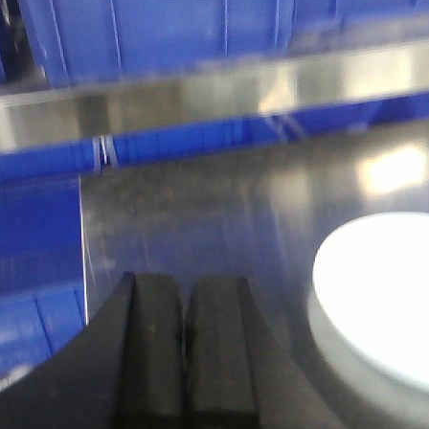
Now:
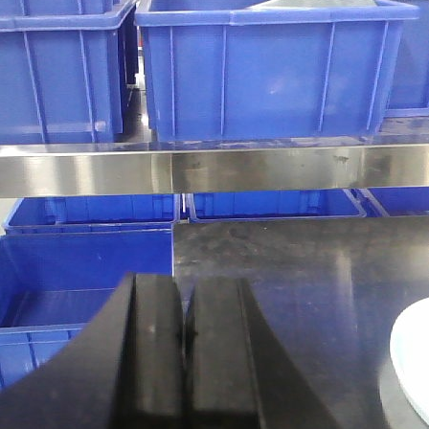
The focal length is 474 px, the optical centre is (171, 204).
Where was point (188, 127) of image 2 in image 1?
[80, 62]
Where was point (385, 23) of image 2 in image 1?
out of view
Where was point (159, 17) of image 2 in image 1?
out of view
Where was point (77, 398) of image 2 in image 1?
on the gripper
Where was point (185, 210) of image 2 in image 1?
[106, 158]
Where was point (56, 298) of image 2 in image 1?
out of view
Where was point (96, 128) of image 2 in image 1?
out of view
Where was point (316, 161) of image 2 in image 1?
[225, 86]
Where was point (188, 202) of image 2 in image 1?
[108, 149]
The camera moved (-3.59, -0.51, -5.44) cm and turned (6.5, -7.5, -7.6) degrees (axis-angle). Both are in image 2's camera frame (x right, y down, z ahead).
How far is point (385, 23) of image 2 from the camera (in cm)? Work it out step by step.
In image 1: out of view, so can't triangulate
Estimated depth ≈ 58.7 cm
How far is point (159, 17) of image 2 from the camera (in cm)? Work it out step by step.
In image 1: out of view, so can't triangulate
Estimated depth ≈ 57.1 cm
